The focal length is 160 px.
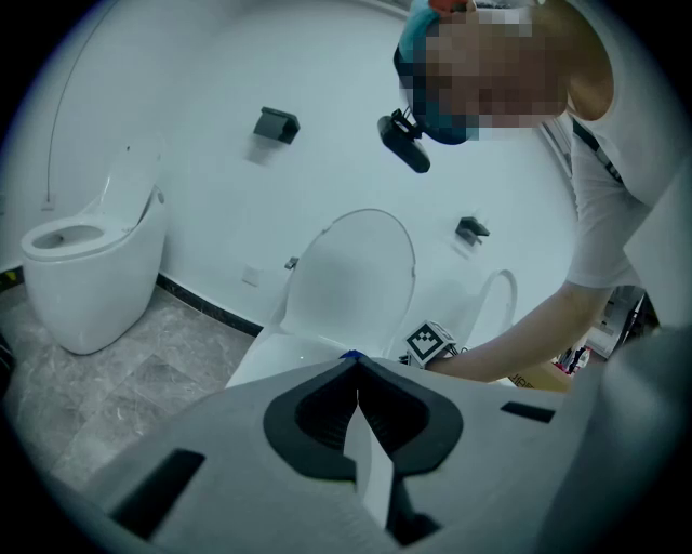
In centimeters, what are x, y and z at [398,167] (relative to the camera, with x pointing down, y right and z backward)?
(-53.1, 22.5, -68.4)

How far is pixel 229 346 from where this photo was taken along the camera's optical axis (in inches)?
26.20

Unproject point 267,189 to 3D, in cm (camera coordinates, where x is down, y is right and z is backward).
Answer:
(-39.8, -38.0, -64.2)

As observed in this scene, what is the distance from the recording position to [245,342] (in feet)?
2.44

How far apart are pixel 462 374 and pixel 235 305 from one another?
969 mm

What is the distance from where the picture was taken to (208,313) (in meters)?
0.74

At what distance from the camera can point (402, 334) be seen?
0.92m

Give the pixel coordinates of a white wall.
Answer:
(195, 77)

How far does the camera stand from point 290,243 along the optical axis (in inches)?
28.23

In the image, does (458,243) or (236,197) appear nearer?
(236,197)

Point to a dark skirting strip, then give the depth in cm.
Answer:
[205,305], 73.3 cm

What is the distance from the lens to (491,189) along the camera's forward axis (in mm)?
765

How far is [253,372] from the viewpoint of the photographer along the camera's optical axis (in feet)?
0.80

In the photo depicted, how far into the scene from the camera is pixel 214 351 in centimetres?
59.5

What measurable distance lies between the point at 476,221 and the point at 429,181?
0.32m

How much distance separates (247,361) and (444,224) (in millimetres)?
978

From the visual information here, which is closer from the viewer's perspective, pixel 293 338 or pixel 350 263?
pixel 293 338

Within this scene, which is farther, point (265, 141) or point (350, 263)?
point (265, 141)

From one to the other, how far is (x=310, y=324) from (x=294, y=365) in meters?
0.14
